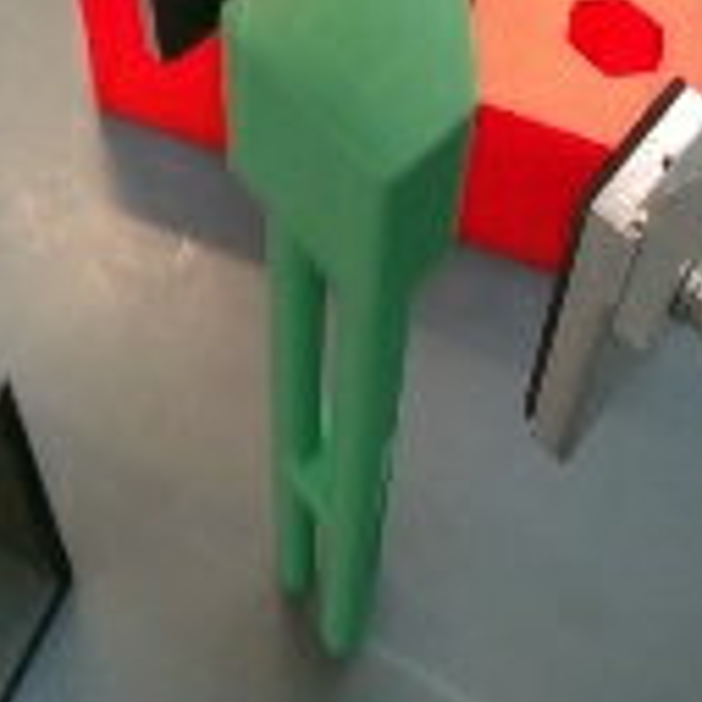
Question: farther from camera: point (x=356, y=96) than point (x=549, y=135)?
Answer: No

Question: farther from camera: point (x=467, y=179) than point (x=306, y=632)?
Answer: Yes

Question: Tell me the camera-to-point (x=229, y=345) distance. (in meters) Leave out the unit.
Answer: 0.294

